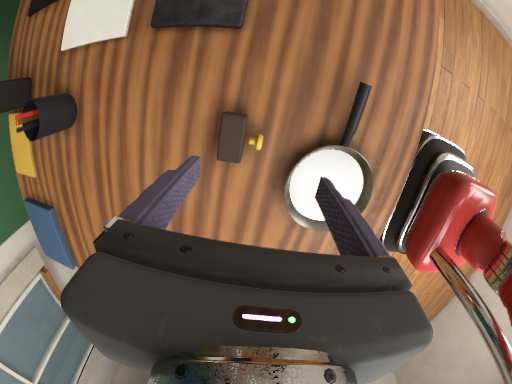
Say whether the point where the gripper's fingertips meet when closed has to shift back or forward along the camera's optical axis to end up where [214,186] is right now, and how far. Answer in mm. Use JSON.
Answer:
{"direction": "forward", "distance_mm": 223}

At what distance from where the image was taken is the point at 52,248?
1.733ft

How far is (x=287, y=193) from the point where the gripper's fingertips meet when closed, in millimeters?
215

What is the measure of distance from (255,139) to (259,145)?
14 mm

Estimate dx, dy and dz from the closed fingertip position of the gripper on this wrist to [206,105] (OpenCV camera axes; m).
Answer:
(-0.095, -0.145, 0.152)

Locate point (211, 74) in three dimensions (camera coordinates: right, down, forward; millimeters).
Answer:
(-80, -212, 334)

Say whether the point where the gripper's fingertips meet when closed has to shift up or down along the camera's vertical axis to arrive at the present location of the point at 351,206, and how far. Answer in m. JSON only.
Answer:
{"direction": "down", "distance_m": 0.026}

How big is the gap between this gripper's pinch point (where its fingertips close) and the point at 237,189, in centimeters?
22.8

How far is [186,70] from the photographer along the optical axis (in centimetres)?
33.0

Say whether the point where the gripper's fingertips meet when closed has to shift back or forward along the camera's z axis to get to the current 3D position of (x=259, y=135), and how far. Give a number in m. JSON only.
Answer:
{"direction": "forward", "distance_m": 0.146}

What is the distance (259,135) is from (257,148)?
0.023 metres

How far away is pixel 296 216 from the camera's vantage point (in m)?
0.434

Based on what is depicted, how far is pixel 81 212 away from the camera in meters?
0.477

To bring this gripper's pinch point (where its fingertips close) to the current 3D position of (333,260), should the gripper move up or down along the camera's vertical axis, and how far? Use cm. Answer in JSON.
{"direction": "down", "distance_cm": 4.2}

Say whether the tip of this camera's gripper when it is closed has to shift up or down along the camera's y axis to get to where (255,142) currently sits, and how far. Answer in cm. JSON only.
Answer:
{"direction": "up", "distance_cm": 7.1}

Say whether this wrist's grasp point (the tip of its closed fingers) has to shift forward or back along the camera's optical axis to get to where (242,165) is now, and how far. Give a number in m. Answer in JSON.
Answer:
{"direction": "forward", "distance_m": 0.202}

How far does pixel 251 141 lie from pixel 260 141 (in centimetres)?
1.7

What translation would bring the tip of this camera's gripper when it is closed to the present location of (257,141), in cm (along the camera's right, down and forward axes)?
(-0.1, -7.1, 14.3)

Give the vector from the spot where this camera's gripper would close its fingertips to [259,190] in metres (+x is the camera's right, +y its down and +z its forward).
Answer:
(0.004, 0.012, 0.224)

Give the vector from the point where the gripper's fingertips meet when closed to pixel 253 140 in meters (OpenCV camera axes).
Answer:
(-0.008, -0.075, 0.150)
